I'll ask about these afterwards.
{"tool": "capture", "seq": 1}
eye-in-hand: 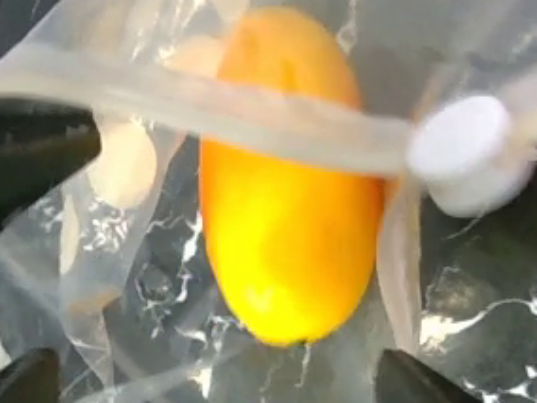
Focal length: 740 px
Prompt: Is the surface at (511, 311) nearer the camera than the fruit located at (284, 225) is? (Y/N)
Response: N

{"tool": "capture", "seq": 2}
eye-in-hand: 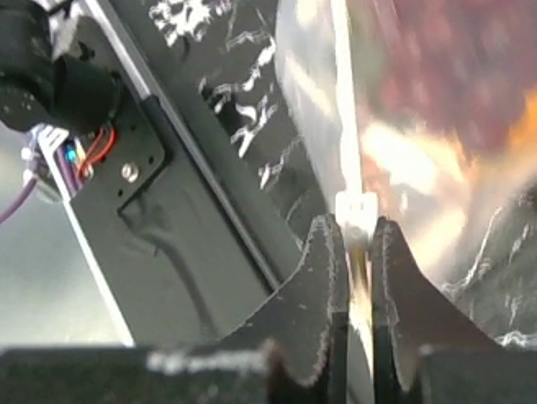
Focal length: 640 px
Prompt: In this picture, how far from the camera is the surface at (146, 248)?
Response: 541 mm

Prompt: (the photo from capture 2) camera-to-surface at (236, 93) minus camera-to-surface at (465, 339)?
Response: 443 mm

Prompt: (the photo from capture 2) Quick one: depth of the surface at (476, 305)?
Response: 382 mm

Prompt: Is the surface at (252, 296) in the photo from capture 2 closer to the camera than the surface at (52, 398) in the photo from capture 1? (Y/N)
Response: N

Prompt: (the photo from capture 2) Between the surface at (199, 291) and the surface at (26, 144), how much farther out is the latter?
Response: 155 mm

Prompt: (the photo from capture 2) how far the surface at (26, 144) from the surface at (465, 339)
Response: 639 mm

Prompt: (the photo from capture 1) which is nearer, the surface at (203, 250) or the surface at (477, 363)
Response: the surface at (477, 363)

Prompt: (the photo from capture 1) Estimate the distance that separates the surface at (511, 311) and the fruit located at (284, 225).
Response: 124 mm

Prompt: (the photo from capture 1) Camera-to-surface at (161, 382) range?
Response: 409 mm

